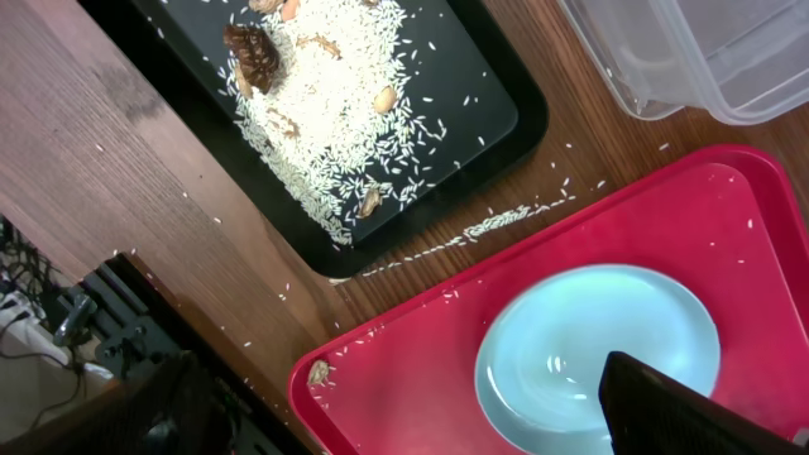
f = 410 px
1. How far does the large light blue plate located at (602, 309) sit from the gripper fingertips?
27.6 cm
2. Is the target, the black tray located at (510, 118), left or right of where the fingers are?
right
3. Side offset from my fingertips to the red tray located at (703, 223)?
22.0 cm to the right
4. I'd like the distance from the camera to the black tray located at (510, 118).
28.3 cm
